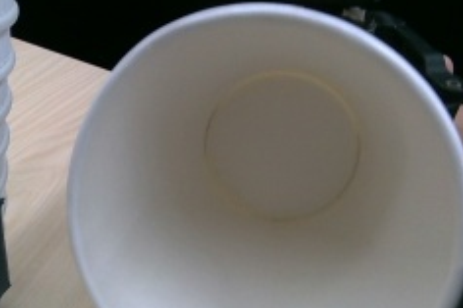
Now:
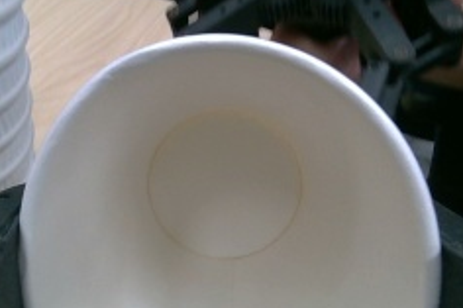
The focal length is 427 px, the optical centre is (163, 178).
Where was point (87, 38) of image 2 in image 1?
[67, 114]
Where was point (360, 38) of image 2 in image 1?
moved
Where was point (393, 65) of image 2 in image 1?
moved
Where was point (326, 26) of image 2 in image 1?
hidden
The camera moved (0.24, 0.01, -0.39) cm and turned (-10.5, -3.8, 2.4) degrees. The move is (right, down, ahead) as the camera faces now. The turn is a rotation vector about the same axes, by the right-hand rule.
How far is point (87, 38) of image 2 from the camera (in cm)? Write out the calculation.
Same point in image 1: (67, 114)
Lens distortion: small
Without the rotation = (67, 114) rotated by (10.5, 3.8, -2.4) degrees = (88, 36)
Parallax in y = 36 − 38 = -2 px, too small to triangulate
Depth by eye ≈ 41.1 cm
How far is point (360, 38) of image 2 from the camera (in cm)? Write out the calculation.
Same point in image 1: it moved, so can't triangulate
Depth by eye ≈ 18.3 cm
